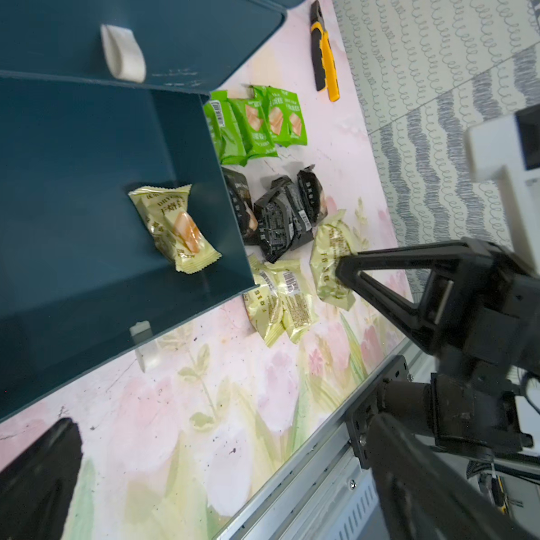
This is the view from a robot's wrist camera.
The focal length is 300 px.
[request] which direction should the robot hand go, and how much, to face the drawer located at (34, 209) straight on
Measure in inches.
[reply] 5.1 to the left and 1.0 up
